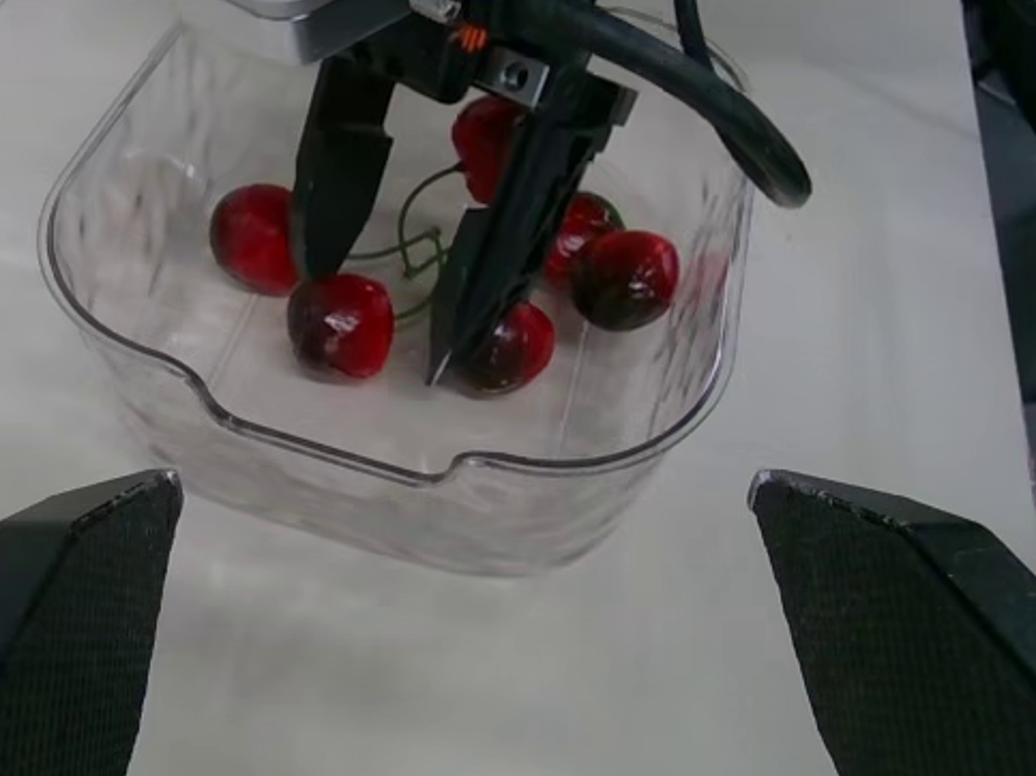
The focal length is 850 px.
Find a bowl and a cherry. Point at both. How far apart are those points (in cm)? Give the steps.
Bowl: pixel (134, 296), depth ≈ 25.5 cm
Cherry: pixel (337, 316), depth ≈ 22.9 cm
Offset across the image ≈ 6.4 cm
Depth offset = 25.5 - 22.9 = 2.6 cm
Total distance = sqrt(offset across the image^2 + depth offset^2) = sqrt(6.4^2 + 2.6^2) = 6.9 cm
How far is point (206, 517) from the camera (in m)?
0.226
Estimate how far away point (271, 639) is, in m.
0.209
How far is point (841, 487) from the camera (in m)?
0.091
